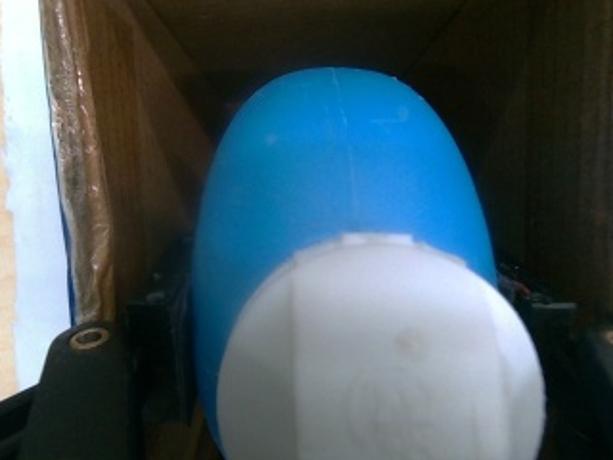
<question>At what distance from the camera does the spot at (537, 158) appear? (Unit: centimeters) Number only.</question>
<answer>9.6</answer>
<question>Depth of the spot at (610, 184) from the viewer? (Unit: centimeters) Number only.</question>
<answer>7.6</answer>
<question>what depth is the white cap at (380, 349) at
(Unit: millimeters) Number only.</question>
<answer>56</answer>
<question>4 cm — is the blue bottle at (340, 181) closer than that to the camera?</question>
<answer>no</answer>
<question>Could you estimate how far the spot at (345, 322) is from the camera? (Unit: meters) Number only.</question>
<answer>0.057</answer>
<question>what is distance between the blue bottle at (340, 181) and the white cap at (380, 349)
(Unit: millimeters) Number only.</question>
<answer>28</answer>
